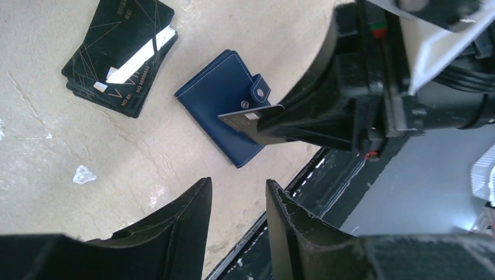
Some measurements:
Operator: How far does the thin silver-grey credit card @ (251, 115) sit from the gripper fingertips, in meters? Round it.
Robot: It's 0.07 m.
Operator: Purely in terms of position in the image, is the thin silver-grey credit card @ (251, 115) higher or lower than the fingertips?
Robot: In the image, the thin silver-grey credit card @ (251, 115) appears higher than the fingertips.
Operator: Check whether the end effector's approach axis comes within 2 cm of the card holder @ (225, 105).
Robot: No
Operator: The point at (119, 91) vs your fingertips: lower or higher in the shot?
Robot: The point at (119, 91) is higher in the shot.
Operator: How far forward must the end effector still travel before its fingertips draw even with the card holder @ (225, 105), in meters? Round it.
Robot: Roughly 0.12 m.
